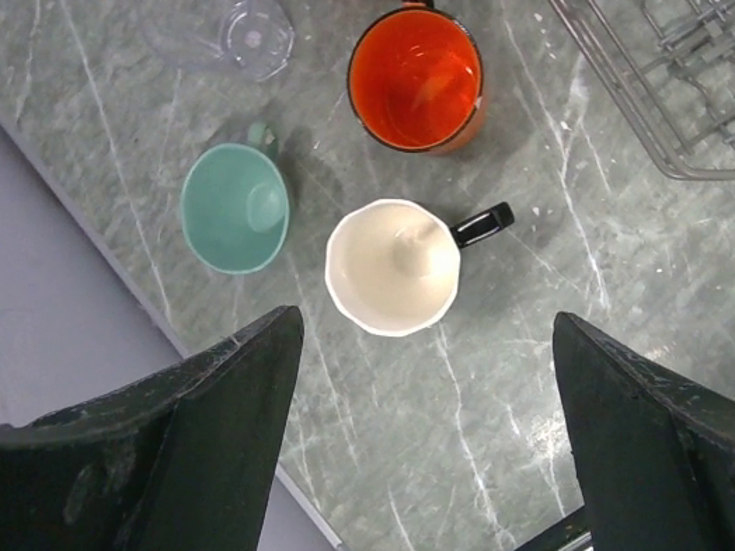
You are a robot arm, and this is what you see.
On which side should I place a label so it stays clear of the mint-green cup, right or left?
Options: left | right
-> right
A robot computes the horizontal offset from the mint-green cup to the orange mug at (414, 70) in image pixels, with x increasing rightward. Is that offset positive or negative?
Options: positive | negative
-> positive
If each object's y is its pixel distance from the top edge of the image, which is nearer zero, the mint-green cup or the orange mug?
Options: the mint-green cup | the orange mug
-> the orange mug
